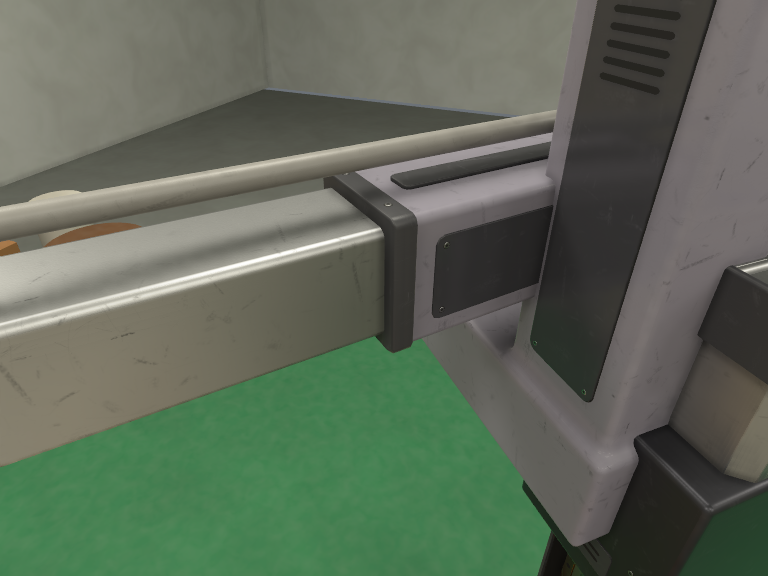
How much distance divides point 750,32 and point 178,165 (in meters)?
4.301

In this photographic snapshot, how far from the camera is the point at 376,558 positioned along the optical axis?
146.6cm

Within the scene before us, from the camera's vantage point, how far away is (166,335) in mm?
258

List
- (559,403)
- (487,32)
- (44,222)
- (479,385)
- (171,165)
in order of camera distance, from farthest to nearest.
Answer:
(487,32) → (171,165) → (479,385) → (559,403) → (44,222)

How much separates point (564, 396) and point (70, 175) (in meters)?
4.363

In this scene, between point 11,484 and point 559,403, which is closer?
point 559,403

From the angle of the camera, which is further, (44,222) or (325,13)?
(325,13)

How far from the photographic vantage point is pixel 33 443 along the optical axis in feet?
0.821

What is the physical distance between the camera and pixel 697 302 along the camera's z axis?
0.963 ft

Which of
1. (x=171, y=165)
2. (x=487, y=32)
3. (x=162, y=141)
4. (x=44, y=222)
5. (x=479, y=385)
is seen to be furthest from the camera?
(x=487, y=32)

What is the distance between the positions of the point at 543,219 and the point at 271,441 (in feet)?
5.408

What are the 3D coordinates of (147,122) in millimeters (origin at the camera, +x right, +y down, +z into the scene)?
(-2131, -1491, 4729)

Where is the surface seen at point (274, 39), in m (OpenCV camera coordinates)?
(-1.232, -2.796, 5.904)

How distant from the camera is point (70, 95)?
13.151ft

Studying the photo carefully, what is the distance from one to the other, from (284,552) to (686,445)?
1.392 metres

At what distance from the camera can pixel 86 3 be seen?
3964 mm

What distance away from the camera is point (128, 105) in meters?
4.505

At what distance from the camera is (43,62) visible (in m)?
3.768

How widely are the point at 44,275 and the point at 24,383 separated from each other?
0.053 meters

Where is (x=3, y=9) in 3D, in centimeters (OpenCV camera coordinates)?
(-250.5, -183.4, 345.6)

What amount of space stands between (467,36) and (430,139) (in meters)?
5.369

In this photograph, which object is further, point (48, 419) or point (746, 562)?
point (746, 562)

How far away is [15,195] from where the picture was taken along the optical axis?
3.564 metres
